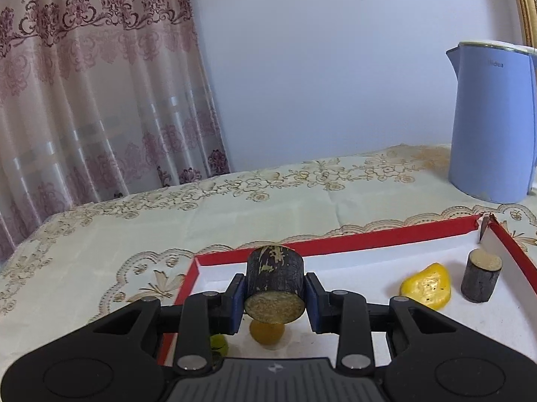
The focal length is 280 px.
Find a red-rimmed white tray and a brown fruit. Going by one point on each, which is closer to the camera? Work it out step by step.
Red-rimmed white tray: at (389, 231), depth ~ 25.5 cm
Brown fruit: at (265, 335), depth ~ 19.8 cm
Compare the depths: 19.8 < 25.5
Closer to the camera: brown fruit
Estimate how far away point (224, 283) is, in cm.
27.6
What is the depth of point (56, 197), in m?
0.65
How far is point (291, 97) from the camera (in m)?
1.05
